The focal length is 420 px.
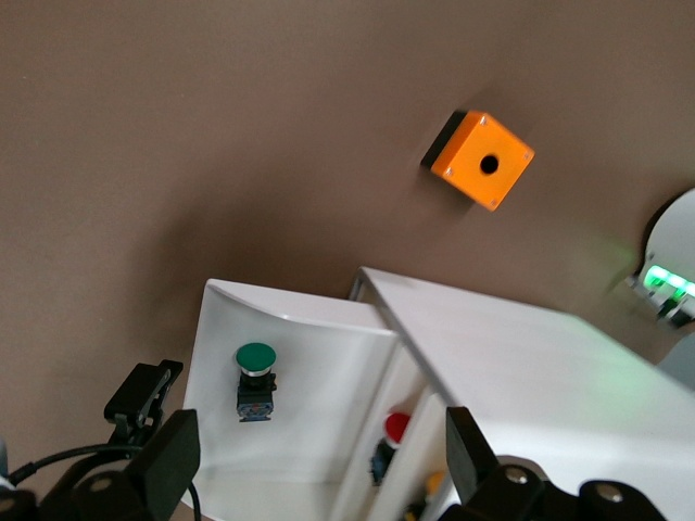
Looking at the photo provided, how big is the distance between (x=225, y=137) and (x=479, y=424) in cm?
34.9

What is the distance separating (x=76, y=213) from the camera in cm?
42.2

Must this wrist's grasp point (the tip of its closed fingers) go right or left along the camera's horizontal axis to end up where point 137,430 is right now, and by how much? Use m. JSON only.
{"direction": "left", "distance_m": 0.155}

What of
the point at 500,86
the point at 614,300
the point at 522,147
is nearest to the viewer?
the point at 522,147

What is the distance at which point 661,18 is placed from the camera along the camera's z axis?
47.4 centimetres

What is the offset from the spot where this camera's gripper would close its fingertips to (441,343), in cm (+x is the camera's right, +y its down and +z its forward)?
(9.0, 1.1, 20.2)

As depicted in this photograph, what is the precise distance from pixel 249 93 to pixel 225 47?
1.78 inches

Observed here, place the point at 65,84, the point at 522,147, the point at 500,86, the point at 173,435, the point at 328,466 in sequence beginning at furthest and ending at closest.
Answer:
the point at 328,466 > the point at 500,86 > the point at 522,147 > the point at 65,84 > the point at 173,435

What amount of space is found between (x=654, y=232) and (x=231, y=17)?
1.951 feet

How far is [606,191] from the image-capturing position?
0.56 m

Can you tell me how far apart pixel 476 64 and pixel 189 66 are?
0.29 metres

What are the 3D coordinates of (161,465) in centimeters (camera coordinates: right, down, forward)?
(-5.4, 5.8, 11.9)

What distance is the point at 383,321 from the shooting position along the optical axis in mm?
406

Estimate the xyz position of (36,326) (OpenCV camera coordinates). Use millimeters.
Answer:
(-346, 71, 459)

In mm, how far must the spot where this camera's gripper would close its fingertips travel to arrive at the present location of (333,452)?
388

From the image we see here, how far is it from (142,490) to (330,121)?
0.39 metres

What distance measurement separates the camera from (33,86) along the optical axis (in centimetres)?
37.2

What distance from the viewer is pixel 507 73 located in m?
0.46

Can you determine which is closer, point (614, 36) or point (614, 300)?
point (614, 36)

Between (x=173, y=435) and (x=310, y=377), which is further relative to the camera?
(x=310, y=377)

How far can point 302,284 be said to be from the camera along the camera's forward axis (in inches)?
20.09

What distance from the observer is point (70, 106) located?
1.260ft

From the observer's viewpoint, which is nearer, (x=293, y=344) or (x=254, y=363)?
(x=254, y=363)

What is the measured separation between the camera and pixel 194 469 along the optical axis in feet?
0.48

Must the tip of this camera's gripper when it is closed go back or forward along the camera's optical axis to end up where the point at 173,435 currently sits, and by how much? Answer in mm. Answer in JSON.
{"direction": "back", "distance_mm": 35}

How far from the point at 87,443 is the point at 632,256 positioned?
0.79m

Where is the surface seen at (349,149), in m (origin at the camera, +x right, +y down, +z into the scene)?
(-0.001, -0.123, 0.457)
